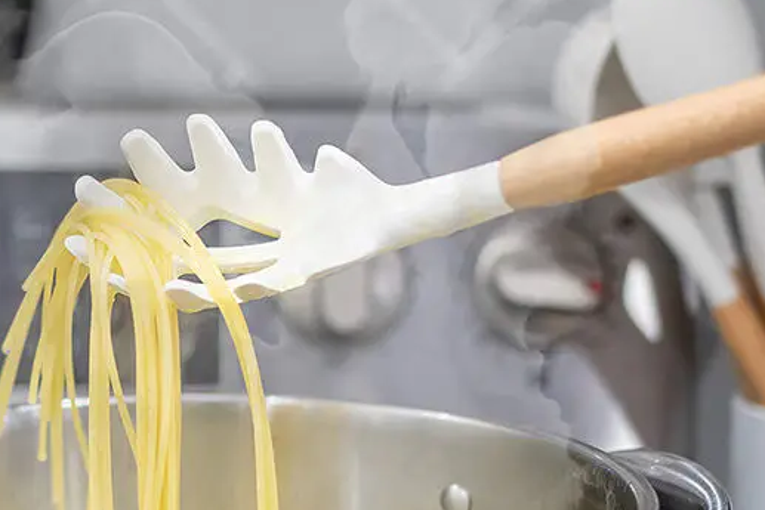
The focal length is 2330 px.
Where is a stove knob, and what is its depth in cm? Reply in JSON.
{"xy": [351, 300], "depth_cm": 115.4}
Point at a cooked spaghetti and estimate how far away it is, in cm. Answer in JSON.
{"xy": [156, 388], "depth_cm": 95.6}
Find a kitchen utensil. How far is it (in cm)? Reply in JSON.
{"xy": [669, 207], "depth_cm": 112.1}
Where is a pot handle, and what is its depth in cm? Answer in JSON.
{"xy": [684, 507], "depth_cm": 95.8}
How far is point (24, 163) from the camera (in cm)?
112.2
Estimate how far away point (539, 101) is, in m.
1.165
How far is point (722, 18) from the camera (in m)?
1.101
